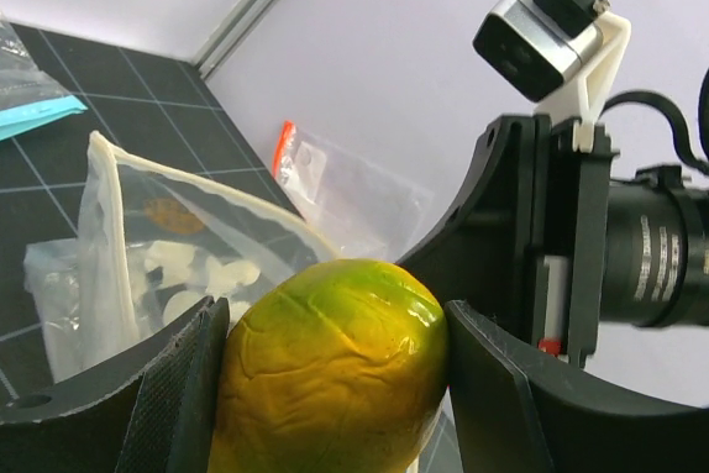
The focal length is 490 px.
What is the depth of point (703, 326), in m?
0.188
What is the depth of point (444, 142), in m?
0.674
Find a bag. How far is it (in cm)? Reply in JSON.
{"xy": [4, 98], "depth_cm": 37.7}
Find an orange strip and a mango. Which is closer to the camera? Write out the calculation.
Orange strip: pixel (289, 126), depth: about 74.2 cm
Mango: pixel (334, 383), depth: about 11.1 cm
Compare the depths: 11.1 < 74.2
Closer: mango
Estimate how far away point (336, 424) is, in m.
0.110
